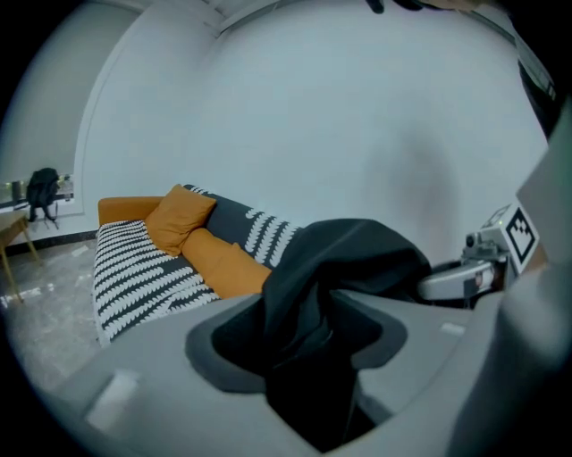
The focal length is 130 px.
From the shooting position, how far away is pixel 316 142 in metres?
0.472

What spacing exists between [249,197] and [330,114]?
50.9 cm

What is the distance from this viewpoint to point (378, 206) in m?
0.409

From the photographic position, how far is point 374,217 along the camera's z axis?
0.416 metres

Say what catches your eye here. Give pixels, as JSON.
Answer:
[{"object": "backpack", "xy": [42, 189]}]

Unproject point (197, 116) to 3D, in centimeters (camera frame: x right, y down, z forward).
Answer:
(-76.9, -92.4, 79.9)

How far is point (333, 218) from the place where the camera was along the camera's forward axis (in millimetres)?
476

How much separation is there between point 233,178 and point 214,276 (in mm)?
499

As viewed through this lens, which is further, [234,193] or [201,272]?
[234,193]

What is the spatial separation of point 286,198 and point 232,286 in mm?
389

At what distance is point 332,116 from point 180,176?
1.225 meters

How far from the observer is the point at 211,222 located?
24.61 inches

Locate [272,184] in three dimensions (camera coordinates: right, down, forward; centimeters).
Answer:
(-8.1, -19.0, 57.4)

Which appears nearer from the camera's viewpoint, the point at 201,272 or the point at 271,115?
the point at 201,272

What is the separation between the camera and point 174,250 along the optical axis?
0.508m

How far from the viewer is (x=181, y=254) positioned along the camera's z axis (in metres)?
0.523

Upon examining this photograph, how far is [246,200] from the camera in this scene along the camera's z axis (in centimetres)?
64.5
